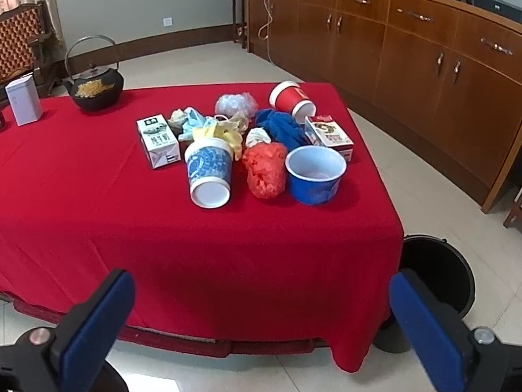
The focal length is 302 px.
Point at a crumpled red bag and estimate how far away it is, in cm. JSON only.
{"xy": [266, 169], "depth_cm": 40.8}
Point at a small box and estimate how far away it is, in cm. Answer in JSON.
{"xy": [330, 137], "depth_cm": 50.1}
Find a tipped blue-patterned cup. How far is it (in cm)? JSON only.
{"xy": [209, 169], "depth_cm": 40.1}
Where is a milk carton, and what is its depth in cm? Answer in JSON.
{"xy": [157, 142], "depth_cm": 49.0}
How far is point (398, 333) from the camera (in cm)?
58.0
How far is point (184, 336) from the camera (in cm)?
60.3
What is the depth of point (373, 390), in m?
0.57
